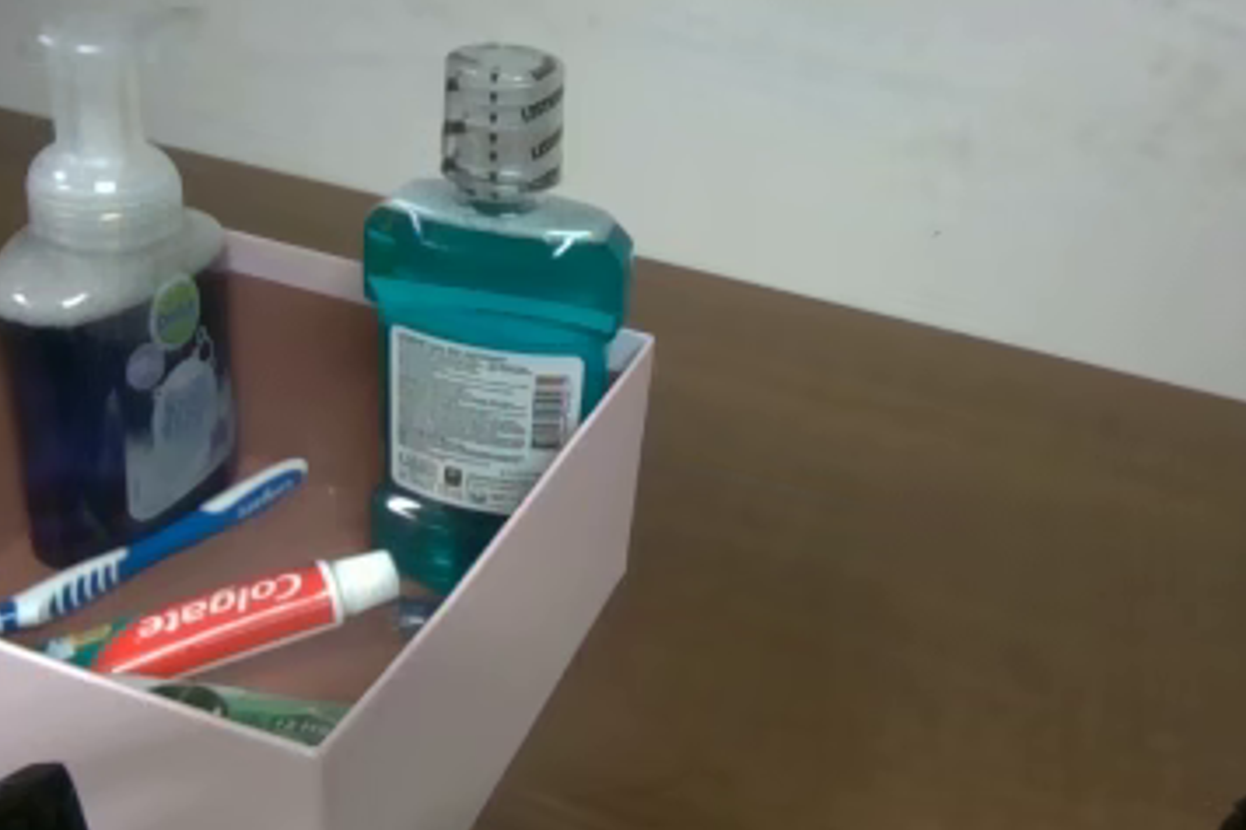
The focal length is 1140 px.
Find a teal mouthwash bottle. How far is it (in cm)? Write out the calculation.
Position in the image: (491, 257)
Edge pixels: (383, 318), (621, 318)
Apparent size = 621 - 383 = 238 px
Actual size: about 7.0 cm
Distance = focal length * actual size / apparent size = 1140 * 7.0 / 238 = 33.5 cm
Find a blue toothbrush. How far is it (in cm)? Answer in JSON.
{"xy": [89, 583], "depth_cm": 35.4}
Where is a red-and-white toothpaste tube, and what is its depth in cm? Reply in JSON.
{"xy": [281, 607], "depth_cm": 34.2}
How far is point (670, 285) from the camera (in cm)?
62.6
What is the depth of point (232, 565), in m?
0.379
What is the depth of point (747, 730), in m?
0.339
